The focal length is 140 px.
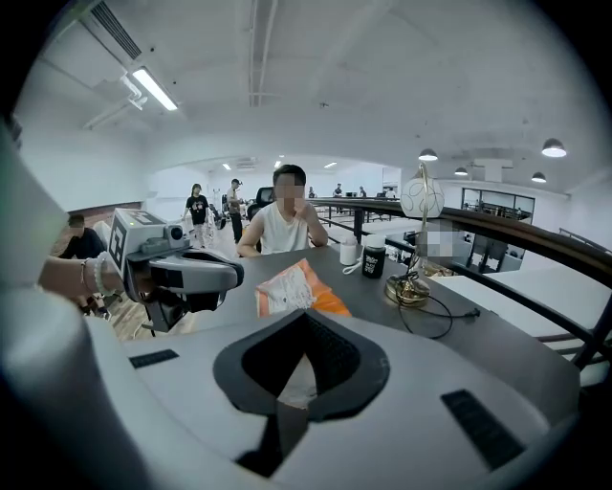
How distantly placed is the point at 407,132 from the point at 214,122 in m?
4.990

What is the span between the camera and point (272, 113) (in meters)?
2.503

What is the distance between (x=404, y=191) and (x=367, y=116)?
3.997m

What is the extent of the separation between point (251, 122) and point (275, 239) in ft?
10.440

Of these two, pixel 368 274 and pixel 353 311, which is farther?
pixel 368 274

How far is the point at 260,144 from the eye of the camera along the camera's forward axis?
2.812m

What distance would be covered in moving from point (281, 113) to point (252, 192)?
2603 millimetres

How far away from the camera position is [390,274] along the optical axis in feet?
1.738

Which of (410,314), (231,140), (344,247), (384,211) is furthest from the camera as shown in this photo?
(231,140)

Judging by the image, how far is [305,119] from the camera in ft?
8.768

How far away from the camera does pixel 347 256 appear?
2.017 feet

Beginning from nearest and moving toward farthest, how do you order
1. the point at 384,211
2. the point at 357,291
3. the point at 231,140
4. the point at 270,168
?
1. the point at 357,291
2. the point at 384,211
3. the point at 231,140
4. the point at 270,168

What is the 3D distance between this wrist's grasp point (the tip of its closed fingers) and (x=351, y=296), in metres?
0.371

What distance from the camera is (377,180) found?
15.854 ft

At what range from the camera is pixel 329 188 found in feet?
16.039

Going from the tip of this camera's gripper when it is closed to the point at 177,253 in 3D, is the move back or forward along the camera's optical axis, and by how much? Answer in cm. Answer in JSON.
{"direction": "forward", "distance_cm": 4.0}

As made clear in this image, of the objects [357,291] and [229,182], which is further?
[229,182]

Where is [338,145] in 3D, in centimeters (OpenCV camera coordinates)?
(77.5, -231.8, 310.3)

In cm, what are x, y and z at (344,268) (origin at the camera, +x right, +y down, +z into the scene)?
(16.2, 11.6, 60.6)

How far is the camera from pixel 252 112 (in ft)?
7.948

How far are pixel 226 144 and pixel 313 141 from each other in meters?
1.990

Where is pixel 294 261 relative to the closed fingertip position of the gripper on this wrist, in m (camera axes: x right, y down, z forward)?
(-0.056, 0.045, 0.585)

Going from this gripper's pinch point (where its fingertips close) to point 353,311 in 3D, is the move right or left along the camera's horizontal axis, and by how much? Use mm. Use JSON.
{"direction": "right", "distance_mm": 133}

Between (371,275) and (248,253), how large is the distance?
700 mm

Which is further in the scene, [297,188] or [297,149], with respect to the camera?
[297,149]

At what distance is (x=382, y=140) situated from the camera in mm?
3151

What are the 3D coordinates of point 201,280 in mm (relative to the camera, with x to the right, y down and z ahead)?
(-101, 38, 118)
